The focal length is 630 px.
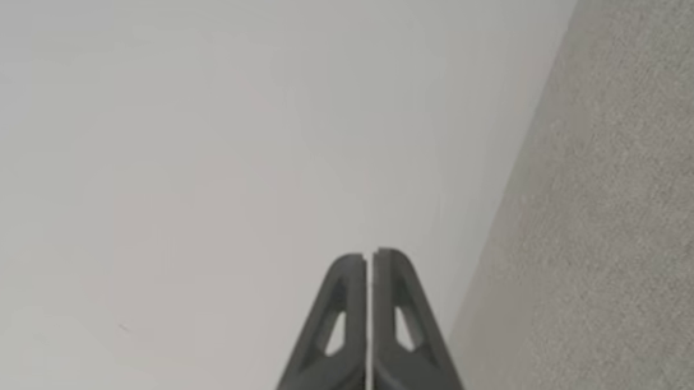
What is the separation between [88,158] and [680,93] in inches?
19.08

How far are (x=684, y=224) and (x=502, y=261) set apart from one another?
189mm

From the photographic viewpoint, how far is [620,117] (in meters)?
0.289

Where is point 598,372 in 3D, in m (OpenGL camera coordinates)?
(0.108, -0.076, -0.273)

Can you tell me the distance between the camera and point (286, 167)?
0.582 metres

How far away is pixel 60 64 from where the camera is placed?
0.526m

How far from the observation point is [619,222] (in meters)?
0.274

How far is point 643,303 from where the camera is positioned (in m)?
0.247

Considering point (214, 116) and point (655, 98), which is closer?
point (655, 98)

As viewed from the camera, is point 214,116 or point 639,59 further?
point 214,116

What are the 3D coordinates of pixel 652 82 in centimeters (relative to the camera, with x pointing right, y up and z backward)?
(13.1, 4.8, -26.7)

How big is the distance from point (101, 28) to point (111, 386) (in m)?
0.386

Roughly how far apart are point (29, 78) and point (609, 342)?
0.482 meters

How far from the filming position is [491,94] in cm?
55.5

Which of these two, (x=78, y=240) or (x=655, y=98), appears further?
(x=78, y=240)

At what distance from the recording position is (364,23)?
1.712 ft

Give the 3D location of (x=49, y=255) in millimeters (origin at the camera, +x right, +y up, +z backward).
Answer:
(-280, -57, -608)

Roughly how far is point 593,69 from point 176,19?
336 millimetres

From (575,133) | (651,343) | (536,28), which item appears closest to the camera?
(651,343)

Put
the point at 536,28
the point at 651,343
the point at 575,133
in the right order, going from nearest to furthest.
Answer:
the point at 651,343
the point at 575,133
the point at 536,28

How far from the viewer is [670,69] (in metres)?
0.254

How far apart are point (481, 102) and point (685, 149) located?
328mm

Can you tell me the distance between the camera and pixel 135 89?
54.1 centimetres
